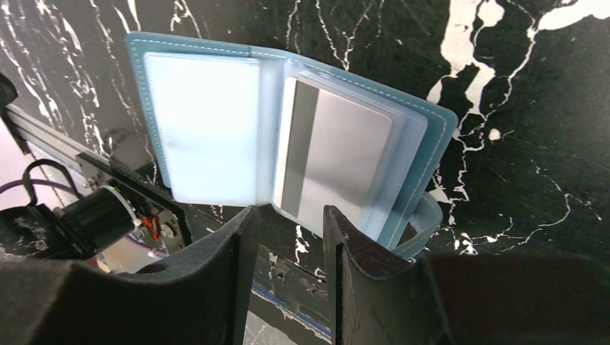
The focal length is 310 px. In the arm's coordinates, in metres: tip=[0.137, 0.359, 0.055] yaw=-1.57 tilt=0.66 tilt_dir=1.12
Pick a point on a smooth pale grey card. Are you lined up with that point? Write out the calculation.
Smooth pale grey card: pixel (338, 165)
Spot straight below the gripper: (319, 184)
Error right in the picture ≈ 0.010 m
Error up in the picture ≈ 0.015 m
Picture right, in the arm's axes = (cos(yaw), sin(yaw)) = (cos(-1.57), sin(-1.57)) = (0.001, -1.000)
Picture up, in the arm's axes = (-sin(yaw), cos(yaw)) = (1.000, 0.001)
Move = error right × picture right + error up × picture up = 0.010 × (0.001, -1.000) + 0.015 × (1.000, 0.001) = (0.015, -0.010) m
New position = tip + move = (0.137, 0.359) + (0.015, -0.010) = (0.152, 0.349) m
Distance to move = √(0.015² + (-0.010)²) = 0.018 m
Lined up (within 0.02 m)? 0.018 < 0.02, so yes
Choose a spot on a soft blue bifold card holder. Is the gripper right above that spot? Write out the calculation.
Soft blue bifold card holder: pixel (201, 122)
Spot straight below the gripper: (319, 184)
Error right in the picture ≈ -0.057 m
Error up in the picture ≈ 0.030 m
Picture right, in the arm's axes = (cos(yaw), sin(yaw)) = (cos(-1.57), sin(-1.57)) = (0.001, -1.000)
Picture up, in the arm's axes = (-sin(yaw), cos(yaw)) = (1.000, 0.001)
Move = error right × picture right + error up × picture up = -0.057 × (0.001, -1.000) + 0.030 × (1.000, 0.001) = (0.030, 0.057) m
New position = tip + move = (0.137, 0.359) + (0.030, 0.057) = (0.167, 0.416) m
Distance to move = √(0.030² + 0.057²) = 0.064 m
Lined up (within 0.02 m)? 0.064 ≥ 0.02, so no
